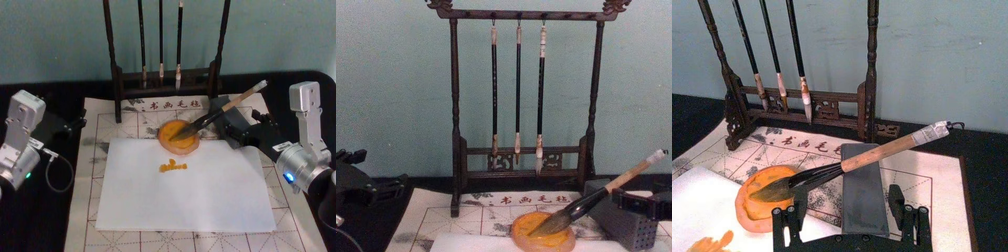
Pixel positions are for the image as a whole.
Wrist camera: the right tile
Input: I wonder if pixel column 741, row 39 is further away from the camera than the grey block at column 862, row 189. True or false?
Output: True.
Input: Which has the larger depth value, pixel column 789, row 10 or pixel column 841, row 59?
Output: Pixel column 841, row 59.
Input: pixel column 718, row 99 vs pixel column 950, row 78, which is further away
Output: Pixel column 718, row 99.
